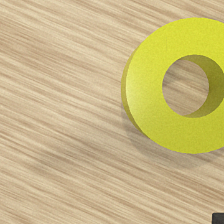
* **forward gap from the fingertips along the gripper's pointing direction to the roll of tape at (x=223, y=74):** 0.033 m.
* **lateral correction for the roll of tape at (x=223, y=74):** Right.
